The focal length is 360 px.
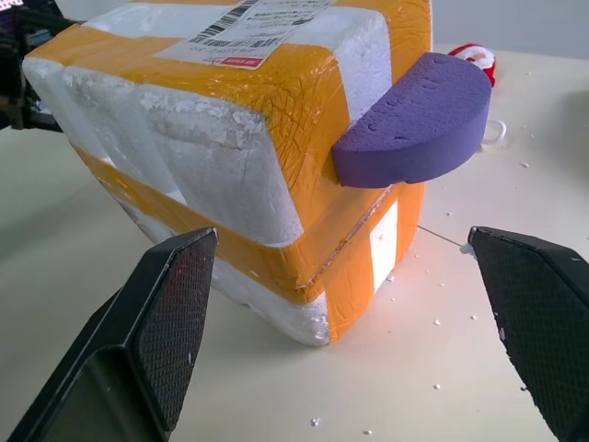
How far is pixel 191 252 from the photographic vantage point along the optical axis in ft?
0.277

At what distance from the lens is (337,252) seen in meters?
0.189

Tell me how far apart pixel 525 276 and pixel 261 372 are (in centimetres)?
22.9

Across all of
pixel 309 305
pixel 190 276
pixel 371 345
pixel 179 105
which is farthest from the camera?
pixel 371 345

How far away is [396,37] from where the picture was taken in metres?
0.142

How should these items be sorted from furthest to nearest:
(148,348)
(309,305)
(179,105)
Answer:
1. (309,305)
2. (179,105)
3. (148,348)

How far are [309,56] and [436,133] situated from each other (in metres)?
0.053

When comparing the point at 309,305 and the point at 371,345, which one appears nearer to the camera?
the point at 309,305

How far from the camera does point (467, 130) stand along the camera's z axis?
13.3 cm

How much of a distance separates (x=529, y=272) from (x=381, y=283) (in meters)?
0.221

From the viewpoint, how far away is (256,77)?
0.410 feet

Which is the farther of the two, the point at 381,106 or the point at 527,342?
the point at 381,106

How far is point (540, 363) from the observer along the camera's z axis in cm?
7.2

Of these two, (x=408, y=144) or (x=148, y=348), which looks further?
(x=408, y=144)

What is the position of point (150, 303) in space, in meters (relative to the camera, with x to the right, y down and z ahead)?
(-0.025, 0.015, 0.064)

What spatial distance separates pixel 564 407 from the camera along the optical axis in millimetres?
66

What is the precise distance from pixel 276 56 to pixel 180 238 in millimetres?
82

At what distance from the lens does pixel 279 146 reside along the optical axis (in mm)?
112

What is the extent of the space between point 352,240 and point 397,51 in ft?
0.321

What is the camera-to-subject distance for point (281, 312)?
0.766 feet

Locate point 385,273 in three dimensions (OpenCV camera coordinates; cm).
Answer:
(7.5, 4.1, 28.6)

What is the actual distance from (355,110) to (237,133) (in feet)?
0.172

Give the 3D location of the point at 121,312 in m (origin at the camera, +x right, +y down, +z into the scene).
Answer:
(-0.029, 0.016, 0.062)
